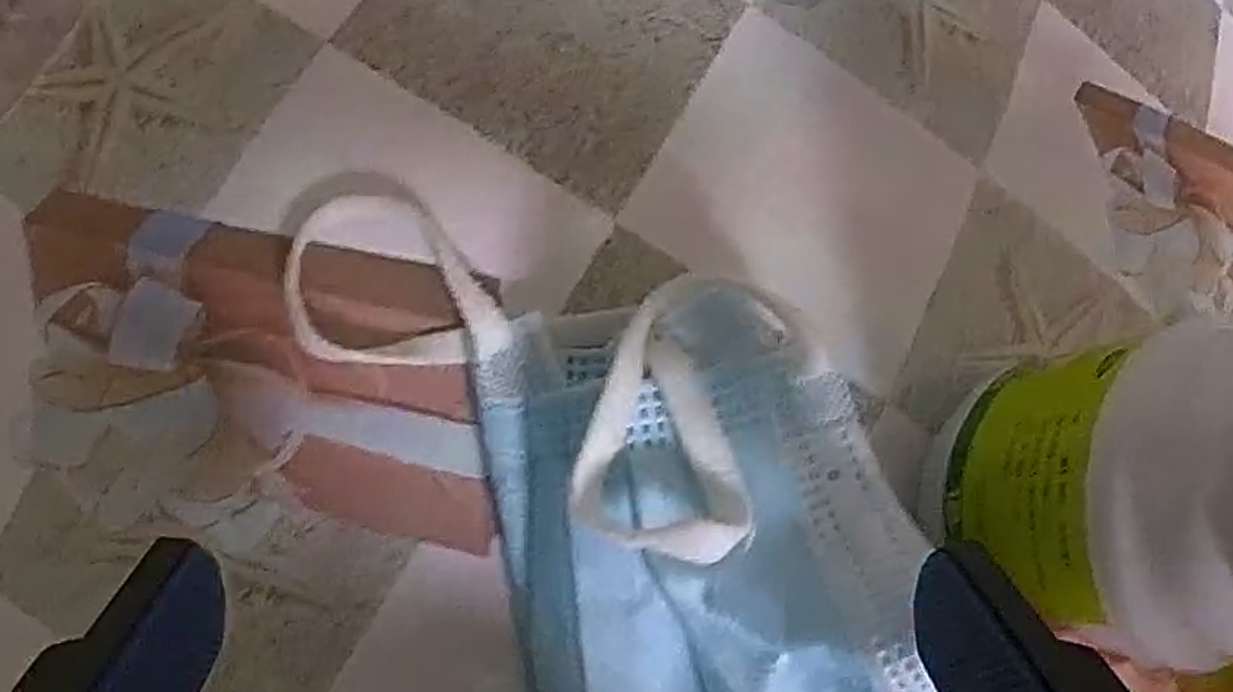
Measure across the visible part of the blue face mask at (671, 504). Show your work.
Physical size ≈ 6.4 cm
Opposite edges: (501, 540), (876, 462)
Apparent size = √((876 − 501)² + (540 − 462)²) = 383 px
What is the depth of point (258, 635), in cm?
14.4
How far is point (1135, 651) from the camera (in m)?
0.114
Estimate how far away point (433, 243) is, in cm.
16.3
